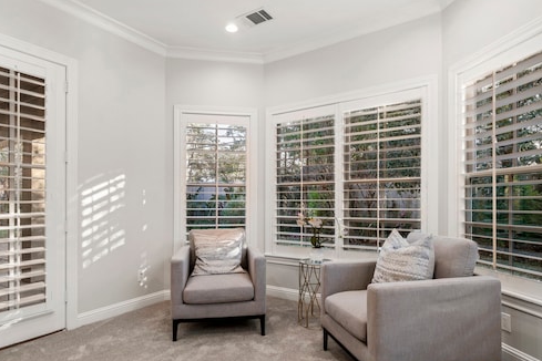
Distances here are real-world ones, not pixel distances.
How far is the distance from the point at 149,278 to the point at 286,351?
1.87m

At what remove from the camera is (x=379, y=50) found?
3.43 metres

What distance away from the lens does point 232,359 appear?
2.40 m

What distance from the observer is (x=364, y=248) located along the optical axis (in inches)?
133

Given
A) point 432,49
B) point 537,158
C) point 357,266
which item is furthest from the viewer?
point 432,49

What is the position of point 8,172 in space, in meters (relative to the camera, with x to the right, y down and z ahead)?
(-2.00, -0.06, 2.62)

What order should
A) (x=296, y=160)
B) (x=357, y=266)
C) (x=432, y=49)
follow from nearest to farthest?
1. (x=357, y=266)
2. (x=432, y=49)
3. (x=296, y=160)

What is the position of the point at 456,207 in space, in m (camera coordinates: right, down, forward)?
(1.50, 0.23, 2.79)

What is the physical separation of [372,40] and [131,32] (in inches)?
95.7

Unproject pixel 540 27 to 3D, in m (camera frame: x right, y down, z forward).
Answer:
(1.66, -0.94, 2.19)

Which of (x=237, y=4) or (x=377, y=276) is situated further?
(x=237, y=4)

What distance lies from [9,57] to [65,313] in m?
2.13

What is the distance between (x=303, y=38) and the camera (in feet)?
12.5

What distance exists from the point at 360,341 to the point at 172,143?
9.54 ft

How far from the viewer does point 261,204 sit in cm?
408

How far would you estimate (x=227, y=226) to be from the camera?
3.98 metres

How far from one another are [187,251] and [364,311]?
172 centimetres

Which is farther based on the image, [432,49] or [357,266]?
[432,49]

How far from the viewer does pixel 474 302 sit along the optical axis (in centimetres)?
193

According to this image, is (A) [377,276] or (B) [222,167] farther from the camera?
(B) [222,167]

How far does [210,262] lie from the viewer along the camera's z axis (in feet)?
10.6

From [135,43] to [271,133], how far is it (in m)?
1.71

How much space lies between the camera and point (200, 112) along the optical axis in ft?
13.2
